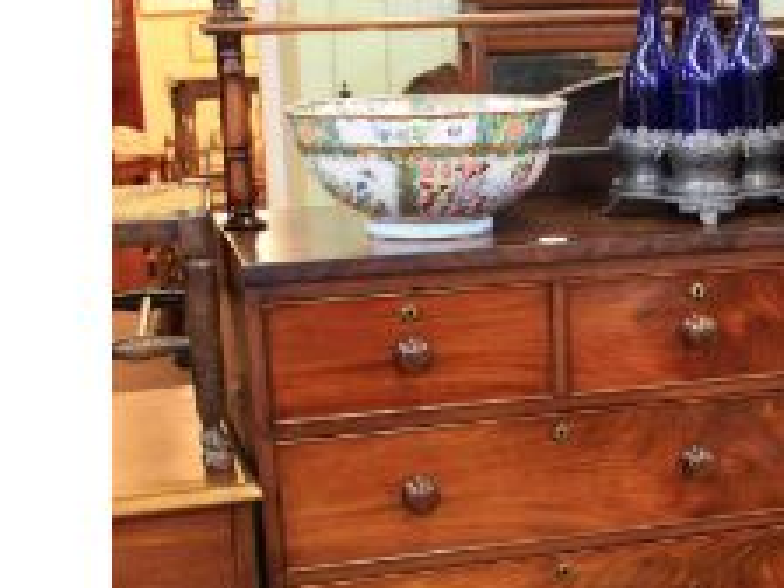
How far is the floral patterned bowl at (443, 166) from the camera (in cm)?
155.8
